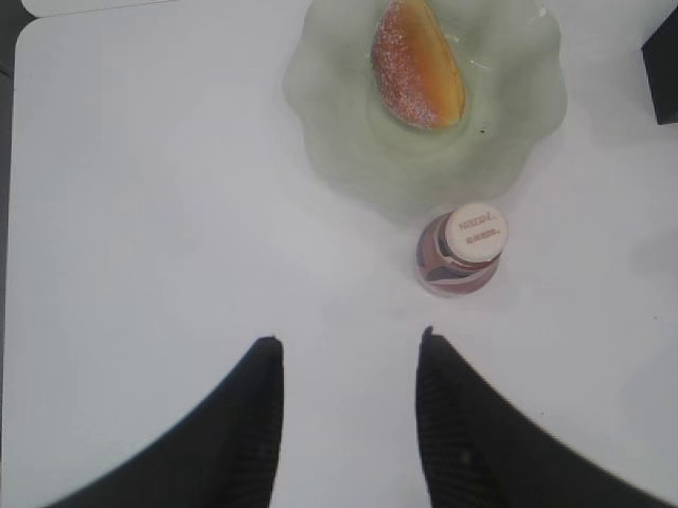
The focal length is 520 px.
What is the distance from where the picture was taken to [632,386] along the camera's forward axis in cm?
40.6

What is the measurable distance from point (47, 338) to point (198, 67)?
0.279 meters

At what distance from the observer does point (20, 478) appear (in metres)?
0.447

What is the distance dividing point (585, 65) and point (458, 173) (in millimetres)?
146

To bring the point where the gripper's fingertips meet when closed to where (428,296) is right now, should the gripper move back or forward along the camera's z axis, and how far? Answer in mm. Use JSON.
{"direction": "forward", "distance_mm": 313}

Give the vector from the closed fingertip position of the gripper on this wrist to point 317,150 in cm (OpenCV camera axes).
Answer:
(-2.0, -10.1, 29.7)

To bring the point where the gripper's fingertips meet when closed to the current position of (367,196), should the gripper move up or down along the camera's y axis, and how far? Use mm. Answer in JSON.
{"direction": "up", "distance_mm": 67}

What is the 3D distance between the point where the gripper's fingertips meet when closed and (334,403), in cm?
32.5

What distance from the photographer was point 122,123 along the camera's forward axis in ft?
1.603

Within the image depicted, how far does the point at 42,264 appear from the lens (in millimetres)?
475

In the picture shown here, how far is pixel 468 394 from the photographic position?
0.092 m

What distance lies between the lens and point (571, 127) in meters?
0.443

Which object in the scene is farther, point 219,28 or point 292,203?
point 219,28

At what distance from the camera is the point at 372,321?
43.5 centimetres

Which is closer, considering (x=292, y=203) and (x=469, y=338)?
(x=469, y=338)

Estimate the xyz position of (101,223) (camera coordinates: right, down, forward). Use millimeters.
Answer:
(-216, -12, 475)

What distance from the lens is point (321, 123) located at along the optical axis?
428mm

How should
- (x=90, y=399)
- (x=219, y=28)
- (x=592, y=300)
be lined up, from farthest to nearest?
(x=219, y=28) → (x=90, y=399) → (x=592, y=300)

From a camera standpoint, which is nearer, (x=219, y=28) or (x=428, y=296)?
(x=428, y=296)

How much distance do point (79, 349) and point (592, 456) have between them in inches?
16.91

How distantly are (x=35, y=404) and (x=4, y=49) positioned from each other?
858 mm

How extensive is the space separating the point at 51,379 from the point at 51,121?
0.780 ft

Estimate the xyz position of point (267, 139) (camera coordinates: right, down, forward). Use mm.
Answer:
(-65, -88, 471)

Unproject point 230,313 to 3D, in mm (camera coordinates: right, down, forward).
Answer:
(-94, 66, 449)

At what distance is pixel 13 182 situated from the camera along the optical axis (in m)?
0.491

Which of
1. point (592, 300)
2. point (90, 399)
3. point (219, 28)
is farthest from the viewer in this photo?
point (219, 28)
